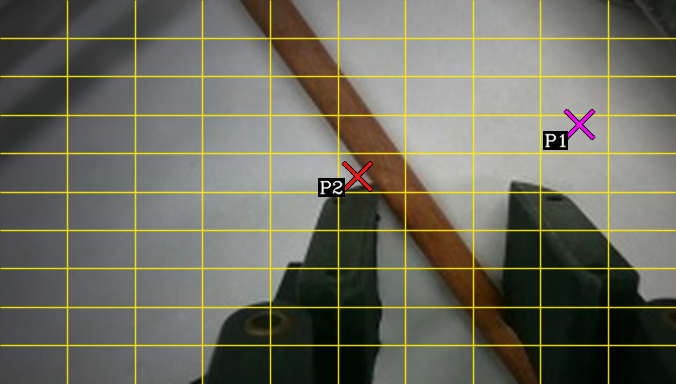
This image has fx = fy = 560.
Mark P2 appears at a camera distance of 4.4 inches.
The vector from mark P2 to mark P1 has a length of 1.8 inches.
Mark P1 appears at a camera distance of 4.2 inches.
